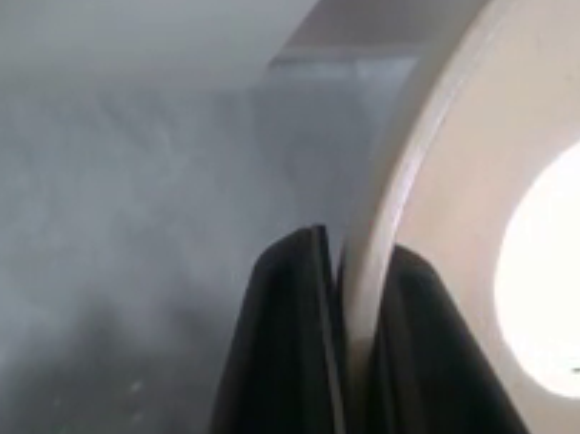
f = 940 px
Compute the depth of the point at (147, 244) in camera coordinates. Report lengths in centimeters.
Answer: Depth: 76.5 cm.
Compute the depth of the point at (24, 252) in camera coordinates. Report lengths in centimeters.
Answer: Depth: 73.4 cm.
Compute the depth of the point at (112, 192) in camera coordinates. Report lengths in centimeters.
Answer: Depth: 76.2 cm.
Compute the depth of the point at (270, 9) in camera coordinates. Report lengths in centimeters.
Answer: Depth: 58.2 cm.
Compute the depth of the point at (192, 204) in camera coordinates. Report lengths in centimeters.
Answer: Depth: 78.1 cm.
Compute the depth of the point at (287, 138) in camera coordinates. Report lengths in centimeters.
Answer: Depth: 81.4 cm.
